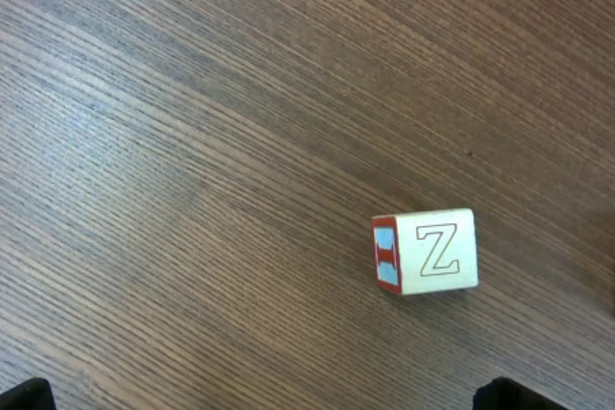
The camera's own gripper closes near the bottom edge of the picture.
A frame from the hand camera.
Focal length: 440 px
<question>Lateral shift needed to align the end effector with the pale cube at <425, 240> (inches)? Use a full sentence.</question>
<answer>The sideways correction needed to align the end effector with the pale cube at <425, 240> is 2.2 inches right.</answer>
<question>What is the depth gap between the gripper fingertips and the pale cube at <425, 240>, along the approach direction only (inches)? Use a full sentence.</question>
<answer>Measured along the approach axis, the fingertips are short of the pale cube at <425, 240> by 3.0 inches.</answer>
